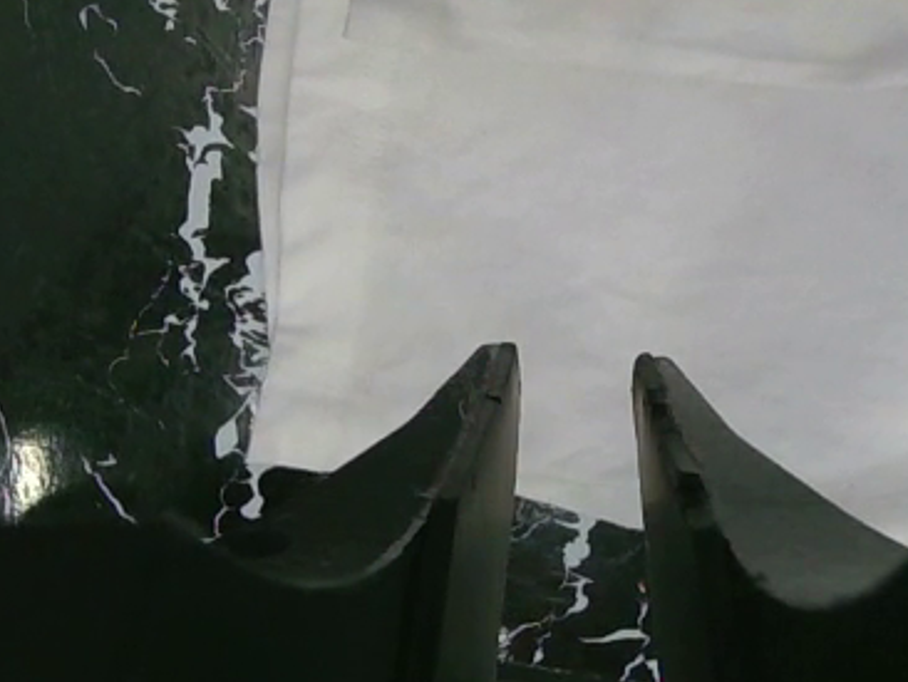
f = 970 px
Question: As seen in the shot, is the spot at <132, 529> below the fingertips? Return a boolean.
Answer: True.

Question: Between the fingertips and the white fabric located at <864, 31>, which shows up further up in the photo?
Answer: In the photo, the white fabric located at <864, 31> appears further up.

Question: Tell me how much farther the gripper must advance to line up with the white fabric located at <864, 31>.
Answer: Around 3.8 in to go.

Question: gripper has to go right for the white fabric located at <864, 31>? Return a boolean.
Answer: true

